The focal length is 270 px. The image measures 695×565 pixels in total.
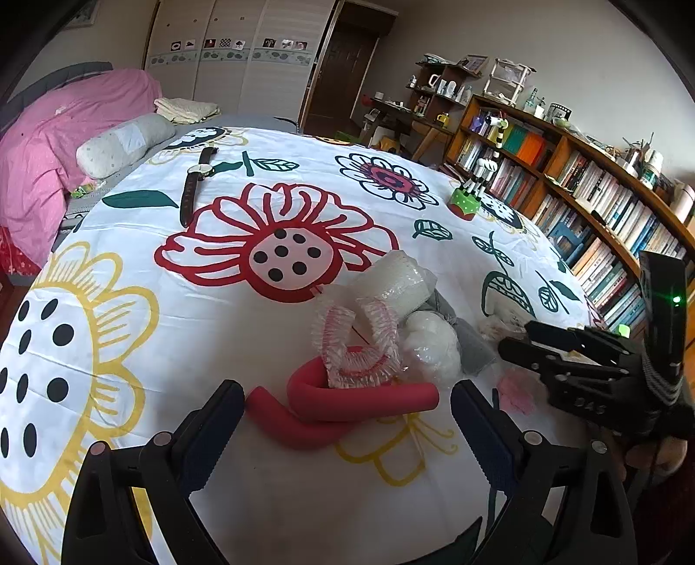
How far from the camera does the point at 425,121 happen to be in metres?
1.487

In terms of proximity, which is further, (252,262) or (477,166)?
(477,166)

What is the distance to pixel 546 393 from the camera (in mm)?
183

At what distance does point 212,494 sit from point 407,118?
1.972m

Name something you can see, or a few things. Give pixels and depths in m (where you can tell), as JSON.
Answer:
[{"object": "flowered sheet", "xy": [130, 348], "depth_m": 0.114}, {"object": "frilly clear cap", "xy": [356, 339]}, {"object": "red foam tube", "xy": [348, 402], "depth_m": 0.113}]

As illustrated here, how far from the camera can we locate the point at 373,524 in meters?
0.098

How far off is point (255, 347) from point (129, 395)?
8.0 centimetres

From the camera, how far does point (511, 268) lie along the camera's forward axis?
29.8 cm

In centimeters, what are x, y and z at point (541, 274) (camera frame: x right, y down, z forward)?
(28.9, -4.7, 32.7)

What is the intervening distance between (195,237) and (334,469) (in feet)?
0.613

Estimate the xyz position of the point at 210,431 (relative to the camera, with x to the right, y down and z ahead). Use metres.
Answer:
(-0.048, 0.043, 0.076)

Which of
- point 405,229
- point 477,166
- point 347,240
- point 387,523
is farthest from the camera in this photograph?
point 477,166

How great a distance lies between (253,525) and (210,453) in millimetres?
48

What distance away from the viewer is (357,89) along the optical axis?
3673mm

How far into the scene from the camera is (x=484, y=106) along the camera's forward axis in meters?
1.174

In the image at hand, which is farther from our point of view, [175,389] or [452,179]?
[452,179]

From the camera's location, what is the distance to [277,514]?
9.1 cm

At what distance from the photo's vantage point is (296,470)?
107 mm
